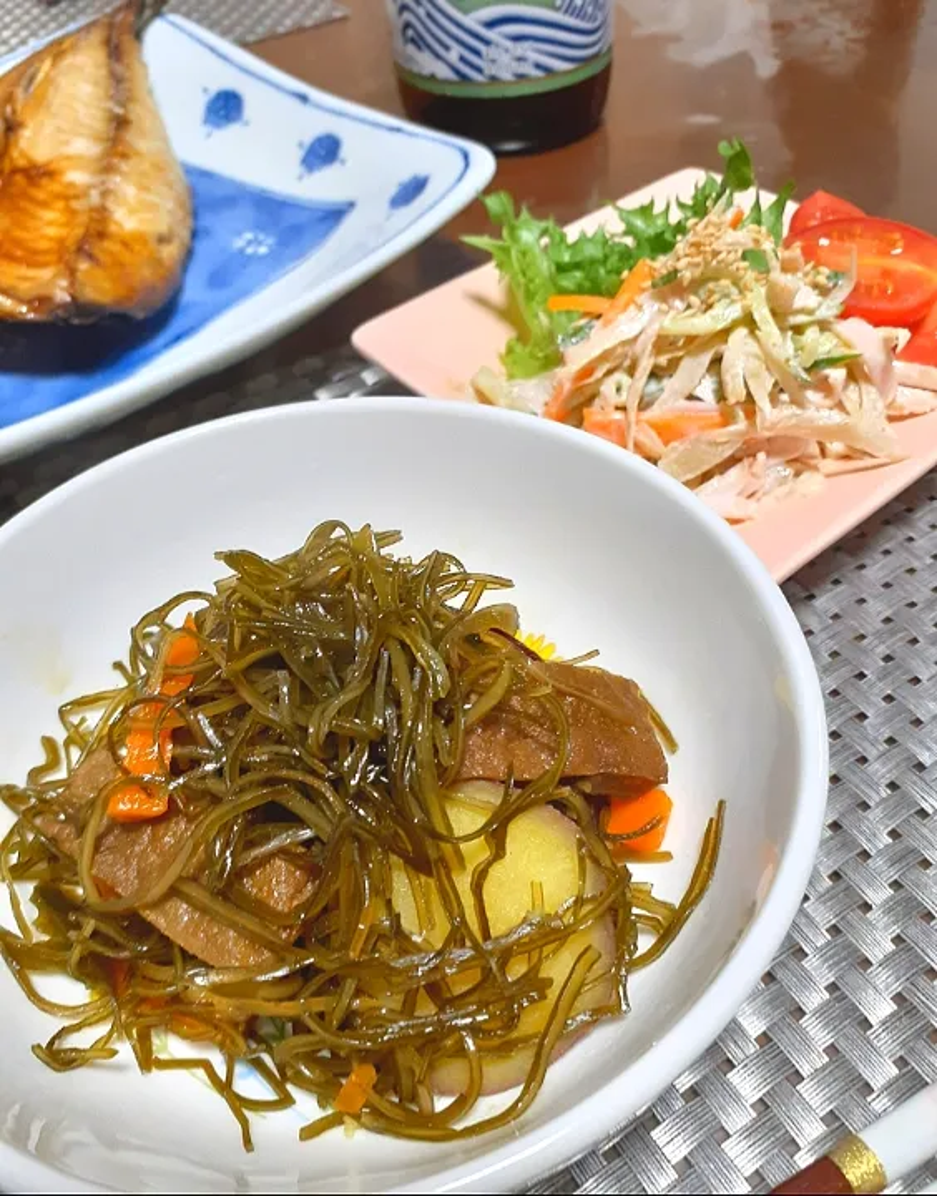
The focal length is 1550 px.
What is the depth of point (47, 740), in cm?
28.9
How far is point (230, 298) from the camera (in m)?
0.397
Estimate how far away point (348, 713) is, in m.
0.266
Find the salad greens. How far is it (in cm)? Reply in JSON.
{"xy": [595, 254], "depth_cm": 39.2}
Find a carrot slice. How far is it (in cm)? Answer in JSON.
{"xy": [153, 741], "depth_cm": 26.9}
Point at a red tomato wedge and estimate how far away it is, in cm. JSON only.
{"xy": [819, 211], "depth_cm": 40.1}
